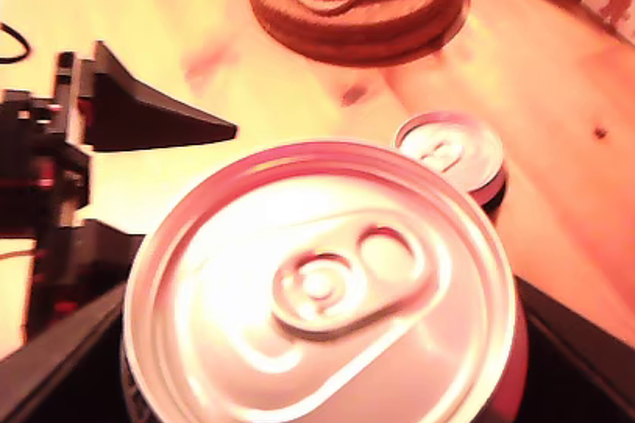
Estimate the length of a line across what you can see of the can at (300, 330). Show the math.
Actual span ≈ 5.5 cm
Edges: (124, 330), (525, 330)
Span in the image = 525 - 124 = 401 px
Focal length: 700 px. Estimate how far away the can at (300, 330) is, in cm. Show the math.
Distance = focal length * actual span / span in the image = 700 * 5.5 / 401 = 9.6 cm
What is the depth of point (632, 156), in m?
0.491
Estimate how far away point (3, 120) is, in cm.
32.1
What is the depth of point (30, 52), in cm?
56.5
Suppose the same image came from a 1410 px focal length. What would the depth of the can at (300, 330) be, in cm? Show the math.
Distance = focal length * actual span / span in the image = 1410 * 5.5 / 401 = 19.3 cm
